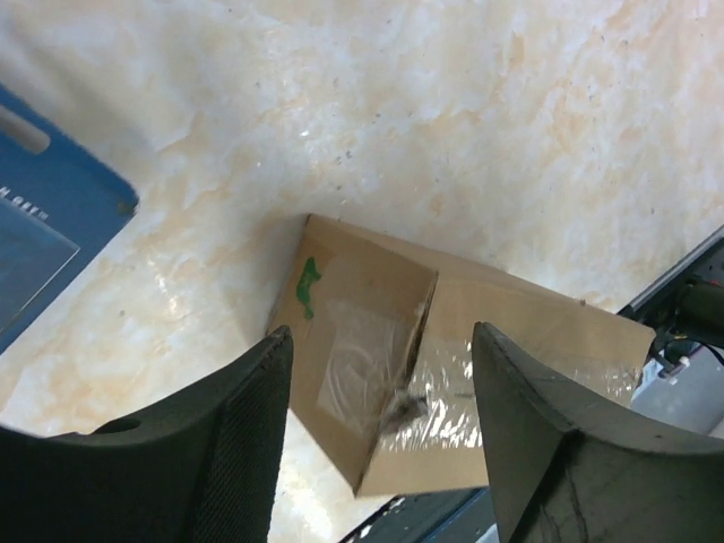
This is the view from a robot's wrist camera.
depth of pixel column 699, row 329 relative to pixel column 617, row 371, how much more
Roughly is fine. Use a full sentence. Answer: The additional distance from the camera to pixel column 699, row 329, beyond pixel column 617, row 371, is 9 inches.
Estimate how far pixel column 550, row 239 lies from pixel column 617, row 371 in the physical scene. Roughly is fine. Use a full sentence. Answer: The 3D distance between pixel column 617, row 371 and pixel column 550, row 239 comes to 6 inches.
Please report the distance between the lens and pixel column 430, row 214. Roughly is fine. Use a full sentence. Answer: The camera is separated from pixel column 430, row 214 by 13 inches.
Check if pixel column 550, row 239 is closer to camera than pixel column 506, row 393. Reply YES or NO. Answer: NO
Pick the nearer of pixel column 722, row 330 and pixel column 165, row 343. Use a full sentence. Answer: Between pixel column 722, row 330 and pixel column 165, row 343, the one that comes first in depth is pixel column 165, row 343.
how far pixel column 430, row 214 from pixel column 699, row 329
Roughly is fine. Use a full sentence. Answer: Pixel column 430, row 214 and pixel column 699, row 329 are 14 inches apart.
Please estimate how far pixel column 722, row 330 lies from pixel column 165, row 343. Roughly is fine. Use a full sentence. Answer: The 3D distance between pixel column 722, row 330 and pixel column 165, row 343 comes to 20 inches.
